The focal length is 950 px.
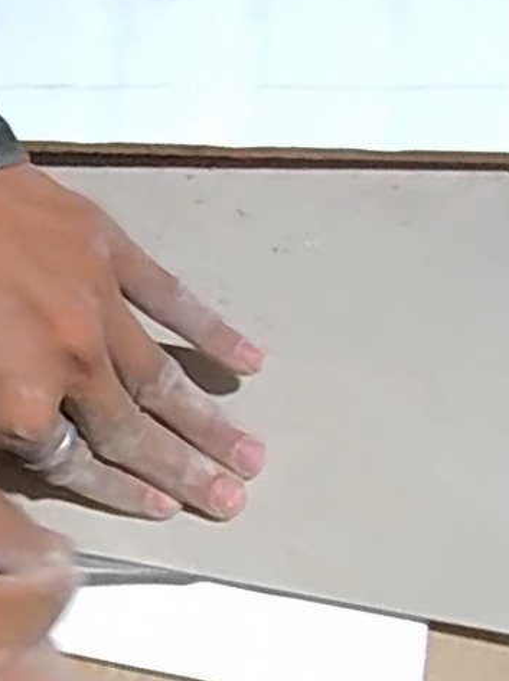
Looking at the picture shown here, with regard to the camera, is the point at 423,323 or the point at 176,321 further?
the point at 423,323

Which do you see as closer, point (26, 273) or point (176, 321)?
point (26, 273)

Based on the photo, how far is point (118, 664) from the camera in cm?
33.8

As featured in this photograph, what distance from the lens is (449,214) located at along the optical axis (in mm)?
406

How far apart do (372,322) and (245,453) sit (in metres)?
0.085

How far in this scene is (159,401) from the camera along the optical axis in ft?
1.075

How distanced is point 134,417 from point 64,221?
73 millimetres

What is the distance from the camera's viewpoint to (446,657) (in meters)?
0.341

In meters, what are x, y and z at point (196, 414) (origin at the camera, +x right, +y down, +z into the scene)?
(-0.020, 0.026, 0.334)

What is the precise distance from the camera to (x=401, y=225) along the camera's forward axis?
405mm

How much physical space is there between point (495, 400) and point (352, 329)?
2.45 inches

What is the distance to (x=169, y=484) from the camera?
0.335 meters

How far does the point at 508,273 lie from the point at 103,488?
188mm

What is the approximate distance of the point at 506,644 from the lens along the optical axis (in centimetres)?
34.2

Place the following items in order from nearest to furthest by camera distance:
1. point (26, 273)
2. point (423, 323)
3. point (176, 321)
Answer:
point (26, 273) < point (176, 321) < point (423, 323)

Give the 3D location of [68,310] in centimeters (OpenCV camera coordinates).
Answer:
(-5.7, -0.9, 28.6)

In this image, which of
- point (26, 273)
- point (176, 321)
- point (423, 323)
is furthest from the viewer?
point (423, 323)

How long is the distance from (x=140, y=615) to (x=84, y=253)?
0.435 feet

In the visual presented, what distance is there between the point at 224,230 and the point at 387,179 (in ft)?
0.245

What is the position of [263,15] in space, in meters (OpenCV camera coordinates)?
(0.004, -0.148, 0.428)

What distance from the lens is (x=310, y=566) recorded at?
0.344 m

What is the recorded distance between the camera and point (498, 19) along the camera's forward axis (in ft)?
1.388
